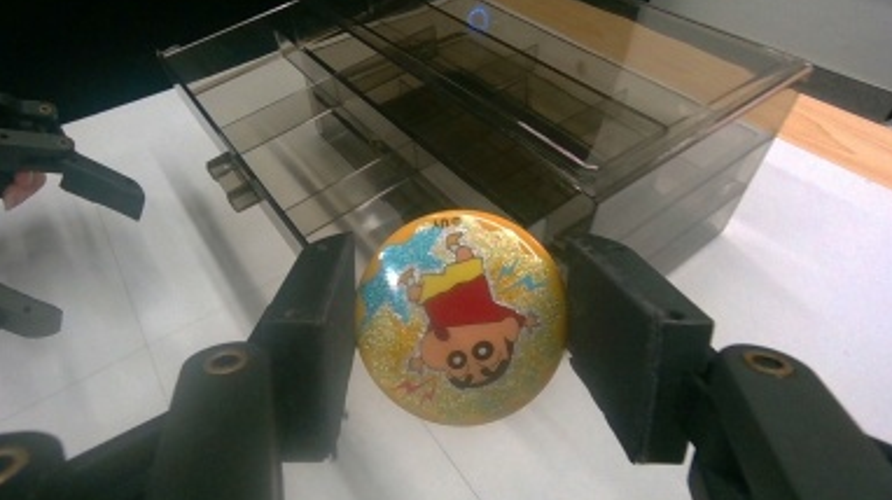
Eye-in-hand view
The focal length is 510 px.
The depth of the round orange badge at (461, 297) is 3.3 inches.
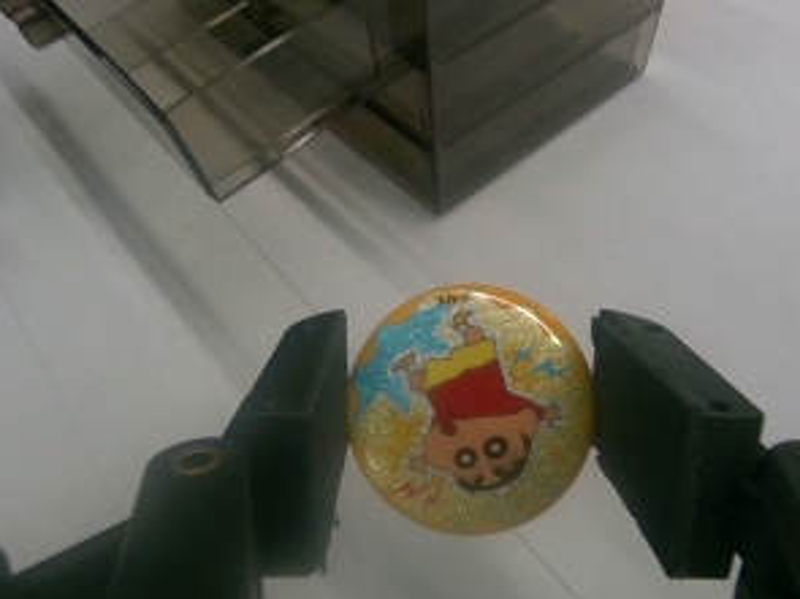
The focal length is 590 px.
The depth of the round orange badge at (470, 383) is 3.3 inches.
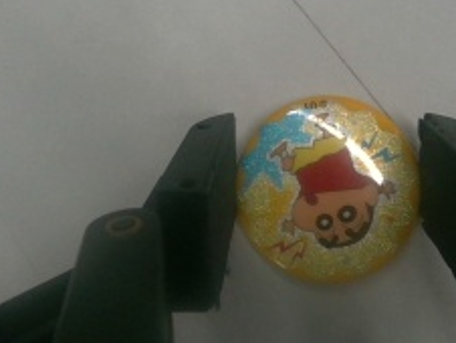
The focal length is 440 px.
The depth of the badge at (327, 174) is 3.4 inches.
